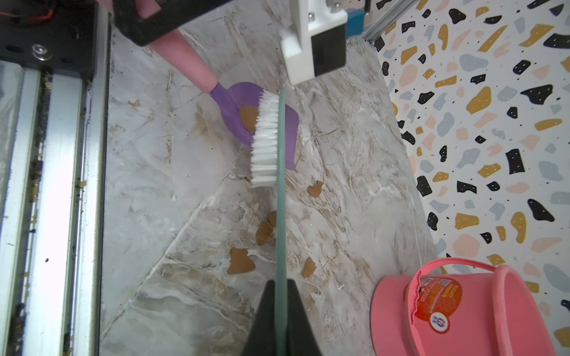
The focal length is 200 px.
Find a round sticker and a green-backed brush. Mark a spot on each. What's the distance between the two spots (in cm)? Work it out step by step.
Round sticker: at (437, 300), depth ≈ 27.8 cm
Green-backed brush: at (265, 139), depth ≈ 12.2 cm
Difference across the image ≈ 29.1 cm
Depth difference = 27.8 - 12.2 = 15.6 cm
Distance = √(difference across the image² + depth difference²) = √(29.1² + 15.6²) = 33.0 cm
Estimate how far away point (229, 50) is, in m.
0.34
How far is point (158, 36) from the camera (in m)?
0.12
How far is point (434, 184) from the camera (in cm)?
59.3
